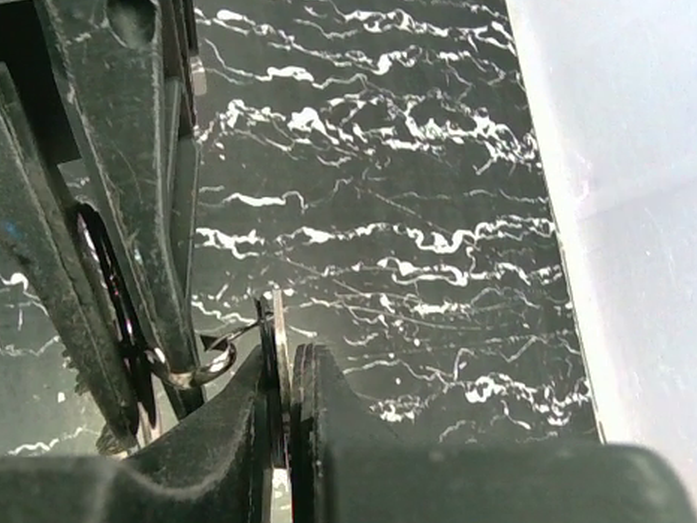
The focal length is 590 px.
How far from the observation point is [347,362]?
22.51 inches

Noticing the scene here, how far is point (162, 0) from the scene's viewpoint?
10.3 centimetres

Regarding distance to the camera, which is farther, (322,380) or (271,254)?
(271,254)

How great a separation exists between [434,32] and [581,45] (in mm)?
192

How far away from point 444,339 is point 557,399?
0.177 m

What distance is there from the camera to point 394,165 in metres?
0.664

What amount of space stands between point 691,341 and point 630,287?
3.64 inches

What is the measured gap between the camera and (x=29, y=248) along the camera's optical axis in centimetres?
10.1

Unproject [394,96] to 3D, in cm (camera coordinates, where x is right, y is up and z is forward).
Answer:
(5.2, 19.0, 68.9)

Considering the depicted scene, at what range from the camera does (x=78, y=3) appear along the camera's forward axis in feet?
0.305

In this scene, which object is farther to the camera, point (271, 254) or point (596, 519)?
point (271, 254)

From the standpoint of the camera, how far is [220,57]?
58.3cm

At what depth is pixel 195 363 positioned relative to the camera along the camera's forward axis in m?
0.118

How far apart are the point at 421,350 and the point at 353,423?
21.30 inches

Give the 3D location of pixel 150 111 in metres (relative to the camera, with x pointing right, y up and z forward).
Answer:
(-0.035, 0.026, 0.102)

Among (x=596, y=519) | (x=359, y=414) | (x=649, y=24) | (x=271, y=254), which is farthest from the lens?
(x=649, y=24)

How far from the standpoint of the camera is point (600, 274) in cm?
75.8

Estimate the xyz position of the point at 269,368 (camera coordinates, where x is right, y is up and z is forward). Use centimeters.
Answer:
(-1.6, -2.2, 12.2)

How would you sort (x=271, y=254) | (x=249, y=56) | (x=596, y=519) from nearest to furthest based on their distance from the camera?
(x=596, y=519)
(x=271, y=254)
(x=249, y=56)

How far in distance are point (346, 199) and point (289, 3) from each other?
22.4cm

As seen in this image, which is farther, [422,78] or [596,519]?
[422,78]

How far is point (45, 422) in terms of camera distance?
0.426 metres

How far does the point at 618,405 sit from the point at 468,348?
23.8cm
